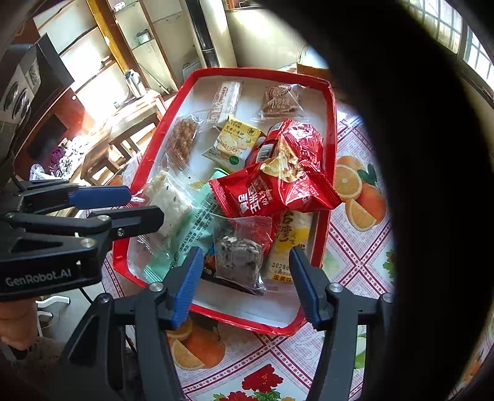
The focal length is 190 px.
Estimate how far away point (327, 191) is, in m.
0.14
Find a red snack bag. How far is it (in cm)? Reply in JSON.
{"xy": [302, 137], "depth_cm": 16.1}
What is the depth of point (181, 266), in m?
0.09
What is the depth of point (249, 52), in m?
1.43
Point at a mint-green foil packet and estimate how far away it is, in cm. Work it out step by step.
Pixel: (196, 231)
Edges: (177, 232), (206, 252)
Size in the image = √((206 - 177)² + (252 - 232)²) = 35 px
Physical size ≈ 3.0 cm
Distance = focal length × physical size / size in the image = 190 × 3.0 / 35 = 16.3 cm
